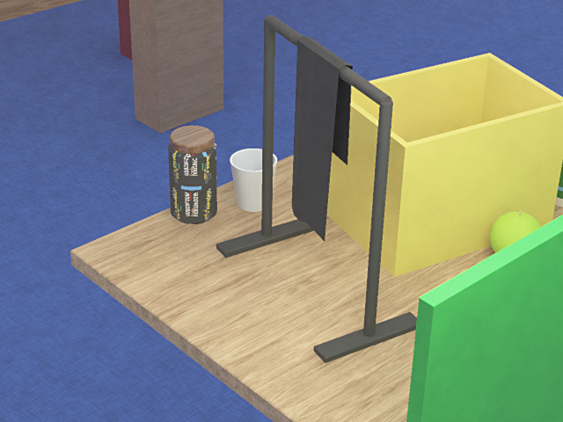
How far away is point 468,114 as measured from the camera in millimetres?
1919

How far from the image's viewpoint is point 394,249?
5.619 ft

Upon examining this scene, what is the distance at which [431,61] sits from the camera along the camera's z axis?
443.7 centimetres

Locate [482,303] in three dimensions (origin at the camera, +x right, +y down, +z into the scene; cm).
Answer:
(21.3, 9.8, 123.8)

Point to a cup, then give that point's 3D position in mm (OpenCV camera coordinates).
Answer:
[249,178], at (-50, -52, 1836)

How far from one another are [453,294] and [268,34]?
576mm

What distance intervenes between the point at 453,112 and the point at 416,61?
101.49 inches

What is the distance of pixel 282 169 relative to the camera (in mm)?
1998

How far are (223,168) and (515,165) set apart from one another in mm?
2050

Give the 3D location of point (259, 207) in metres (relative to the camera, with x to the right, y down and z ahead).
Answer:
(-0.036, -0.006, 1.876)

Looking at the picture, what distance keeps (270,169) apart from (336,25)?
10.049 feet

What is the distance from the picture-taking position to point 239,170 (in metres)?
1.83

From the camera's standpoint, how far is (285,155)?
3.81 m

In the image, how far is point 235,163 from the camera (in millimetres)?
1877

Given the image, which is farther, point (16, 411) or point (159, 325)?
point (16, 411)

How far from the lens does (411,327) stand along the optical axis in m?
1.62

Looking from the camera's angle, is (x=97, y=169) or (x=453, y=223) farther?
(x=97, y=169)

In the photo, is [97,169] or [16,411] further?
[97,169]
